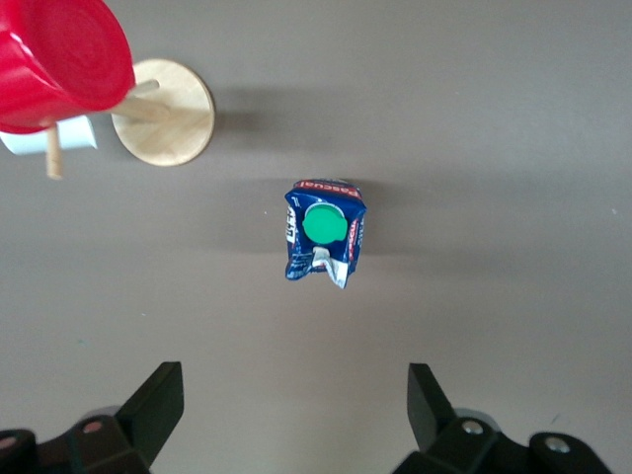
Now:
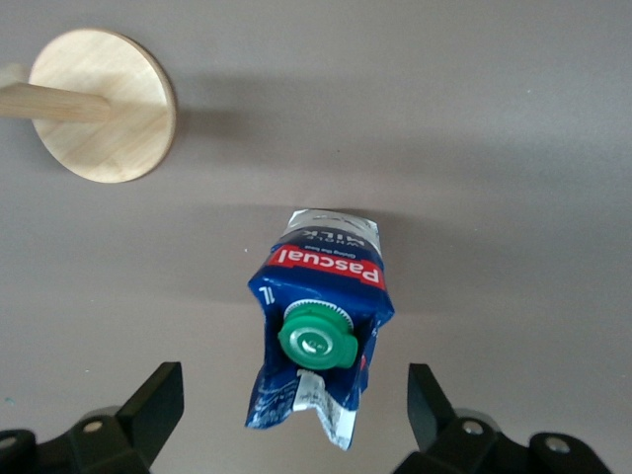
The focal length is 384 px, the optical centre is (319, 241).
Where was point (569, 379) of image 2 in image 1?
[506, 301]
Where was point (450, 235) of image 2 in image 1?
[412, 195]
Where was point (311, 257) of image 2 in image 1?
[318, 185]
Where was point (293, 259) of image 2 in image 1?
[308, 185]
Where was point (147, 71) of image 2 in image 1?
[196, 86]
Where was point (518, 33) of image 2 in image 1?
[447, 54]
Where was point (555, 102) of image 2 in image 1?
[475, 99]
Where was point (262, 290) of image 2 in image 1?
[292, 199]
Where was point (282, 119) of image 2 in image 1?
[290, 117]
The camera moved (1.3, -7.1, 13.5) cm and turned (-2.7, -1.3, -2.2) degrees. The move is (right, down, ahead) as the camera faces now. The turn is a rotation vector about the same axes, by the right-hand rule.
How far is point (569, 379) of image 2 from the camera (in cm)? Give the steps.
Same point in image 1: (506, 301)
Lens distortion: small
With the camera's turn undone = (506, 301) rotated by (2.7, 1.3, 2.2) degrees = (513, 290)
Shift in y = 290 − 379 = -89 px
Pixels from centre = 290 − 241 = 49 px
Depth = (focal length × move down − pixels from centre × move ahead) / shift = (384 × (-7.1) − 49 × 13.5) / (-89) = (-2726.4 − 661.5) / (-89) = -3387.9 / (-89) = 38.1 cm
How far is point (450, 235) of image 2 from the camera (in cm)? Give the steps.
Same point in image 1: (412, 195)
Lens distortion: small
With the camera's turn undone = (412, 195) rotated by (2.7, 1.3, 2.2) degrees = (424, 180)
Shift in y = 180 − 235 = -55 px
Pixels from centre = 180 − 241 = -61 px
Depth = (focal length × move down − pixels from centre × move ahead) / shift = (384 × (-7.1) − (-61) × 13.5) / (-55) = (-2726.4 − (-823.5)) / (-55) = -1902.9 / (-55) = 34.6 cm
